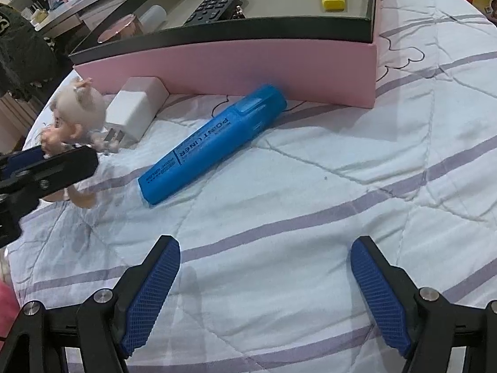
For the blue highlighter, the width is 24 mm.
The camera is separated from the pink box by 158 mm.
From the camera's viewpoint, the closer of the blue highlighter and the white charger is the blue highlighter.
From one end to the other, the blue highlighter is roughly 103 mm.
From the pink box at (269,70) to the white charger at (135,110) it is 104 mm.
